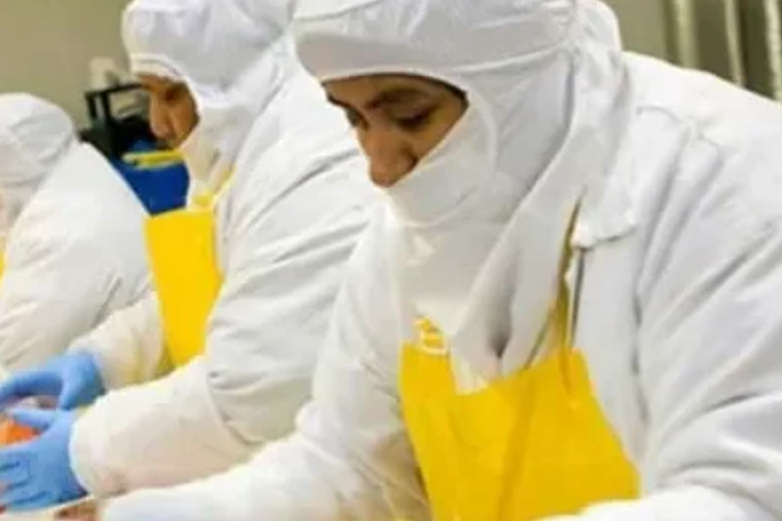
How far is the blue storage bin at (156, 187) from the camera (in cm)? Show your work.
Endpoints: (117, 169), (185, 169)
Actual size: about 25.3 cm
Apparent size = 185 - 117 = 68 px
Focal length: about 1360 px
Depth = focal length * actual size / apparent size = 1360 * 25.3 / 68 = 506.0 cm
